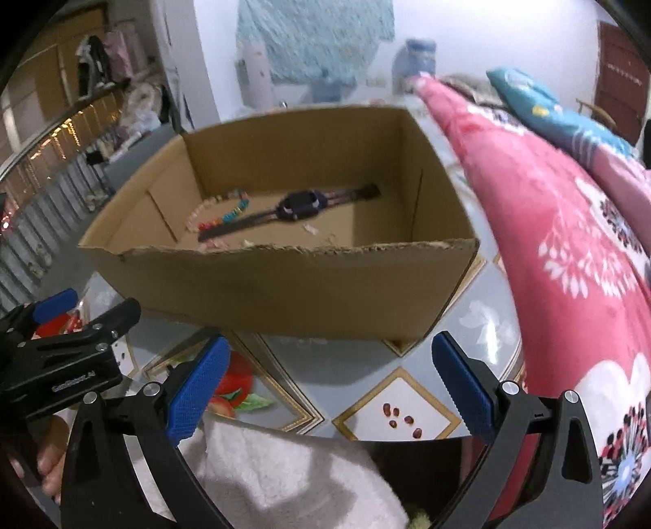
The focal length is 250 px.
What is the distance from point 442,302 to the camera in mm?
128

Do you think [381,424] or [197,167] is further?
[197,167]

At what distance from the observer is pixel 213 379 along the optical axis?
0.282ft

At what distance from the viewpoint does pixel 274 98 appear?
5.686ft

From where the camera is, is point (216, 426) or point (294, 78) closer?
point (216, 426)

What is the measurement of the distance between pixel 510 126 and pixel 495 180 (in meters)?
0.328

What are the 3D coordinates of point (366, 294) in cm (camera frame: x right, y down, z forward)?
(1.7, 1.3, 12.6)

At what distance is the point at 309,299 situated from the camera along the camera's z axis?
5.33 inches

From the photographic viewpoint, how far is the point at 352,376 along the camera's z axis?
167mm

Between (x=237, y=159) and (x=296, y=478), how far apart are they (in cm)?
36.8

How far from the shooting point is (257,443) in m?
0.151

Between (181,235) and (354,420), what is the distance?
1.046 ft

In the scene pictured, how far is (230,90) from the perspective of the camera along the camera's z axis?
148.2cm

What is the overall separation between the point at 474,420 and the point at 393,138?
0.305 meters

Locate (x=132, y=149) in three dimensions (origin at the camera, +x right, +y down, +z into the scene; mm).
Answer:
(-1178, -701, 995)

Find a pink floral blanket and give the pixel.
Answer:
(570, 252)

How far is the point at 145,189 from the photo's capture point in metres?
0.229

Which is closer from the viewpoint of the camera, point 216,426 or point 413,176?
point 216,426
